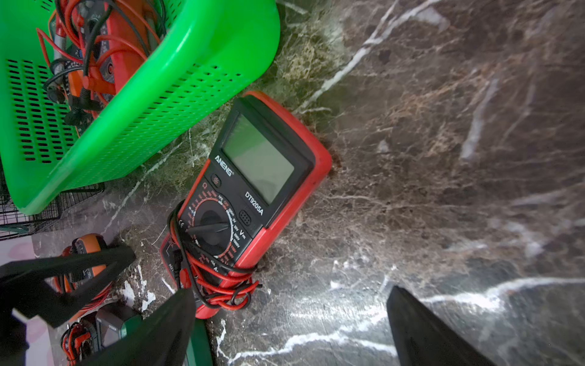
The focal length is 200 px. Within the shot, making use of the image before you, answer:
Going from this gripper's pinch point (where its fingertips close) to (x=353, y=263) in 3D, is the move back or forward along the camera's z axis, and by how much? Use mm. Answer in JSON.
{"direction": "forward", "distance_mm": 62}

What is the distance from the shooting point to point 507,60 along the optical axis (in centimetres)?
11.2

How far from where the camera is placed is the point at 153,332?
0.227 ft

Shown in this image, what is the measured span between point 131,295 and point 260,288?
0.844 ft

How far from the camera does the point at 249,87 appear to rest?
0.627 feet

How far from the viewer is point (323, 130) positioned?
0.161 meters

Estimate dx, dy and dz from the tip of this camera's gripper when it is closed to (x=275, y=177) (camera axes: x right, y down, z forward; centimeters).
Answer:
(-1.1, -5.5, 4.9)

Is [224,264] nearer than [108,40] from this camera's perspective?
Yes

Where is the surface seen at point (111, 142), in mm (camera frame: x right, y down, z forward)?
(-116, -25, 133)

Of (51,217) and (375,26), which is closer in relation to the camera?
(375,26)

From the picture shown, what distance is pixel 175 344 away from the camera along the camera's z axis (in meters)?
0.082

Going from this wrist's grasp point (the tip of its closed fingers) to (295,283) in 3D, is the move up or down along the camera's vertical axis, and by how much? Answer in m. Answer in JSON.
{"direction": "down", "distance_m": 0.031}

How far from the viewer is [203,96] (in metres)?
0.162

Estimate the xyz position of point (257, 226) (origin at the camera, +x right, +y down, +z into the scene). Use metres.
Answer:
(-0.025, 0.030, 0.153)

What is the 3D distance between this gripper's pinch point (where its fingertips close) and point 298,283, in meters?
0.090

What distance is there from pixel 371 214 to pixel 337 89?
0.091 meters

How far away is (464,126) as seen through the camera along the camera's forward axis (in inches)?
4.80

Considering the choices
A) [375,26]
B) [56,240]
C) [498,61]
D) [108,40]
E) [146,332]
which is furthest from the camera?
[56,240]

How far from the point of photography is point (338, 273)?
0.533 feet

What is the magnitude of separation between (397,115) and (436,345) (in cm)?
11.9

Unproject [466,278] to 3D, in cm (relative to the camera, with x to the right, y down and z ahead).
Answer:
(10.9, 5.4, 12.5)

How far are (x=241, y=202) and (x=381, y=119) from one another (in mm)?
116

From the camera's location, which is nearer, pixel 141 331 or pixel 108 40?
pixel 141 331

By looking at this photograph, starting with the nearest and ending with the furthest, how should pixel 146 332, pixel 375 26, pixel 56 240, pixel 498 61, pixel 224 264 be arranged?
1. pixel 146 332
2. pixel 498 61
3. pixel 375 26
4. pixel 224 264
5. pixel 56 240

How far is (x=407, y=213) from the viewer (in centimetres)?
13.8

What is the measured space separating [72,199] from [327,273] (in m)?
0.516

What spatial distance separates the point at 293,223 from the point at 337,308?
0.237 ft
